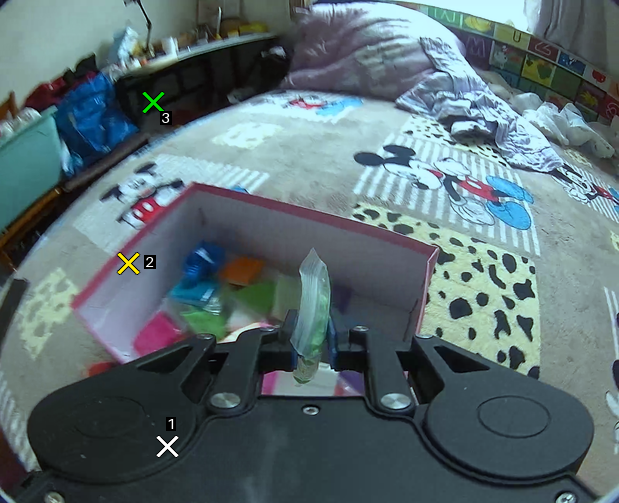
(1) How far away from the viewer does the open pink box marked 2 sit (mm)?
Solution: 255
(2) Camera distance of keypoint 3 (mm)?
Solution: 1442
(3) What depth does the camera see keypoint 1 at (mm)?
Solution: 39
